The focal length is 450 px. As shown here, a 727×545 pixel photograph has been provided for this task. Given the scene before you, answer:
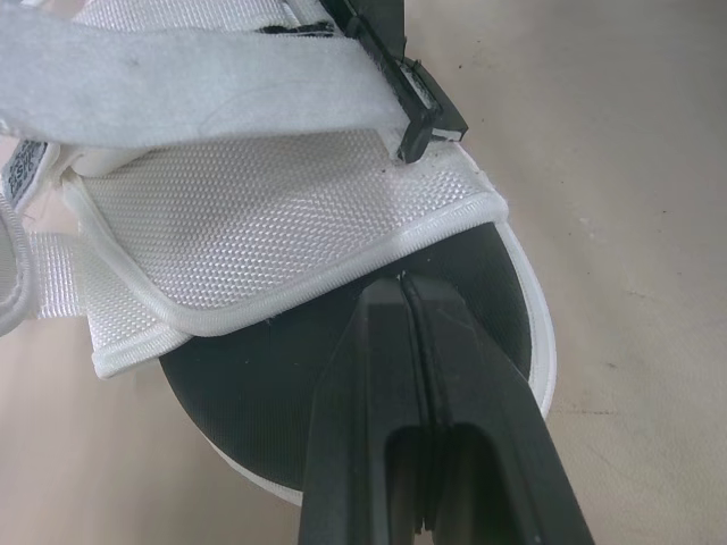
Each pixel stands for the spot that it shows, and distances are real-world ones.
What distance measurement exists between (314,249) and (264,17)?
0.181ft

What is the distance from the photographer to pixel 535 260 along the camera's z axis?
0.11m

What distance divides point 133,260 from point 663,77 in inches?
5.99

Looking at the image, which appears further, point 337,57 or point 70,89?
point 337,57

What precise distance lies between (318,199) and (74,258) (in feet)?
0.23

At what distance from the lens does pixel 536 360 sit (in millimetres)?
98

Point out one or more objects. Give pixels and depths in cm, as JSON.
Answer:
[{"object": "small white label", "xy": [21, 173], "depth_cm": 11.1}]

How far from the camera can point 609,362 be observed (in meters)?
0.10

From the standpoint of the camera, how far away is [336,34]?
99 millimetres

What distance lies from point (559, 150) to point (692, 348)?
0.06m

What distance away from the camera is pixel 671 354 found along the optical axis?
92mm

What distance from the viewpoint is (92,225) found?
0.12 meters

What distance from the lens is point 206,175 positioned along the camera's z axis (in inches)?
4.29

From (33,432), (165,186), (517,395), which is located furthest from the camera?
(33,432)

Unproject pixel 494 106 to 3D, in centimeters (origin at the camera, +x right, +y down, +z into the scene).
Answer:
(4.2, -5.3, 14.3)

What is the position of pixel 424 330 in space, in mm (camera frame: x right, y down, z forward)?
(9, 9, 67)

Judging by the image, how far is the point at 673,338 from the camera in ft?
0.31

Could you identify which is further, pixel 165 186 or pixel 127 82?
pixel 165 186
